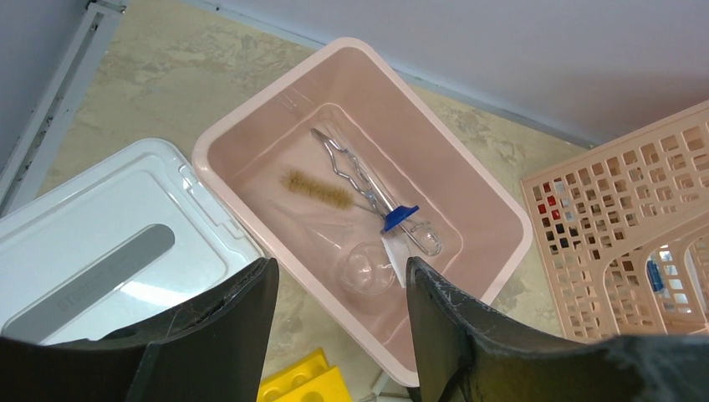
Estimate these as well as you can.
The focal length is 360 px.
Operator: How far must you still advance to be level with the peach holder near (343, 90) in cm? Format: JSON
Robot: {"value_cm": 30.9}
